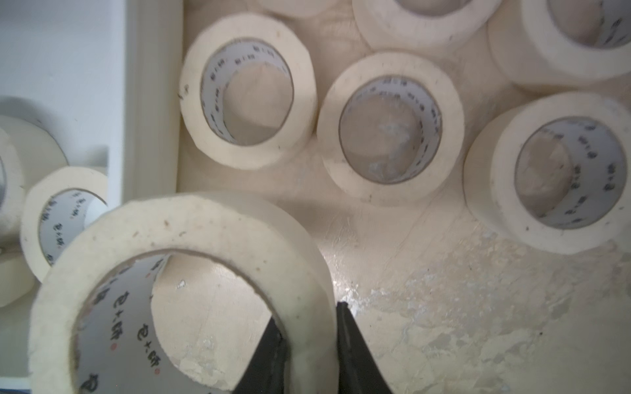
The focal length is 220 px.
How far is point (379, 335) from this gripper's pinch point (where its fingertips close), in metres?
0.171

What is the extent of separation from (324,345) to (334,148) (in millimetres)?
136

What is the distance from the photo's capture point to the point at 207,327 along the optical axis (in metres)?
0.240

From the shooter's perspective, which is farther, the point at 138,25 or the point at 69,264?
the point at 138,25

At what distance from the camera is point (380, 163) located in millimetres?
216

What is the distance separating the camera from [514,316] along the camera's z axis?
21.7 cm

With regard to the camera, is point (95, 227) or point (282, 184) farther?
point (282, 184)

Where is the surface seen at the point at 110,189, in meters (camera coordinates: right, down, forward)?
(-0.129, -0.003, 0.141)

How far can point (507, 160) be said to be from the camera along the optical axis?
17.4 centimetres

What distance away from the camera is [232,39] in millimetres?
183

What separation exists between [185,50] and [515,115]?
30.0cm

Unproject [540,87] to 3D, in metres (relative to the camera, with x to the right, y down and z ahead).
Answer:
(0.199, -0.088, 0.193)

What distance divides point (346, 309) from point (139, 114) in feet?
0.562

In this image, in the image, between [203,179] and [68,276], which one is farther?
[203,179]

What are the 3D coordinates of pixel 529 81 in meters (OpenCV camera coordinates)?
(0.189, -0.091, 0.191)

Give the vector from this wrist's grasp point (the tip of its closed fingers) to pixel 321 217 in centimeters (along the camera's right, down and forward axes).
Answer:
(0.9, -2.9, 12.9)

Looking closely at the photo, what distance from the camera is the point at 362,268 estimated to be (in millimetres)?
224

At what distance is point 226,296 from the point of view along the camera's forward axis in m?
0.236

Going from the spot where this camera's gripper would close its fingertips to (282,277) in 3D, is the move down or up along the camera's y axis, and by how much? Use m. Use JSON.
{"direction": "up", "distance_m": 0.024}

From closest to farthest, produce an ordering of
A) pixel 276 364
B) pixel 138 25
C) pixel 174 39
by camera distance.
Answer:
pixel 276 364 < pixel 138 25 < pixel 174 39

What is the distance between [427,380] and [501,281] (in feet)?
0.391

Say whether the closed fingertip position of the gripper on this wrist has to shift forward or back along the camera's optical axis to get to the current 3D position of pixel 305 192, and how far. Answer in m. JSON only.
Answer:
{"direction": "forward", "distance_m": 0.128}

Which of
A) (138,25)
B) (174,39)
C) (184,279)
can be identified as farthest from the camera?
(184,279)

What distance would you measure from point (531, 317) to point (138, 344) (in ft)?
1.052

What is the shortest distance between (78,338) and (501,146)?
267mm

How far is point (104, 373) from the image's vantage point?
9.0cm

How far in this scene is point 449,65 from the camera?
206 mm
